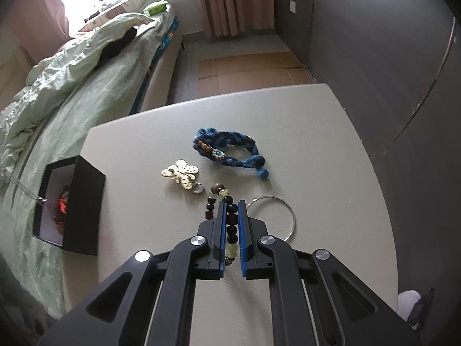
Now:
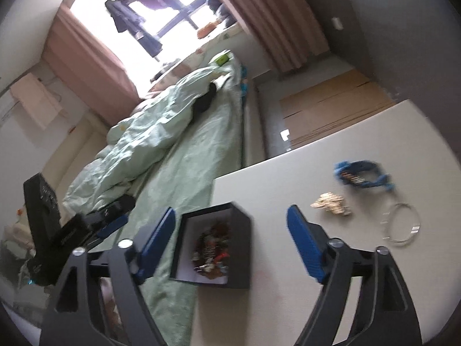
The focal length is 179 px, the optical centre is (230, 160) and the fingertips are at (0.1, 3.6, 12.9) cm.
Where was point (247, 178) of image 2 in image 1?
[113, 131]
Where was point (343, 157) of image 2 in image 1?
[216, 125]
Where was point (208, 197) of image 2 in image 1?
[80, 149]
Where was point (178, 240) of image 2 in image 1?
[40, 193]
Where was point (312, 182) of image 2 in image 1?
[172, 146]
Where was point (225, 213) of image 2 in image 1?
[72, 168]
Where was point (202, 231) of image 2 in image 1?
[64, 186]
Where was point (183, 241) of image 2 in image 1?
[46, 195]
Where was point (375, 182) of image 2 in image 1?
[243, 162]
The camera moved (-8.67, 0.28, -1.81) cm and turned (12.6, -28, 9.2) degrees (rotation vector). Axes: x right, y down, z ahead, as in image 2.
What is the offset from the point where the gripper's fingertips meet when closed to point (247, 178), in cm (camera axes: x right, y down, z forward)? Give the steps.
In image 1: (113, 131)
Lens distortion: too large to triangulate
Estimated depth ≈ 34.0 cm
Right of the camera = (x − centre x) × depth ÷ focal length = (247 − 230) × 34.0 ÷ 179 = 3.2 cm
Down from the camera = (y − centre y) × depth ÷ focal length = (178 − 160) × 34.0 ÷ 179 = 3.4 cm
From the fingertips = (right, down, depth) − fingertips = (3.2, 3.4, 34.0) − (0.1, 3.6, 12.9) = (3.1, -0.2, 21.1) cm
Would the fingertips close on that exact spot? no
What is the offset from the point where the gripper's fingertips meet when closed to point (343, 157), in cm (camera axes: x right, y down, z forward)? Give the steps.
In image 1: (216, 125)
Lens distortion: too large to triangulate
Estimated depth ≈ 23.8 cm
Right of the camera ≈ 17.5 cm
Down from the camera ≈ -0.5 cm
From the fingertips = (right, down, depth) − fingertips = (17.5, -0.5, 23.8) − (0.1, 3.6, 12.9) = (17.4, -4.1, 10.9) cm
Would the fingertips close on that exact spot? no
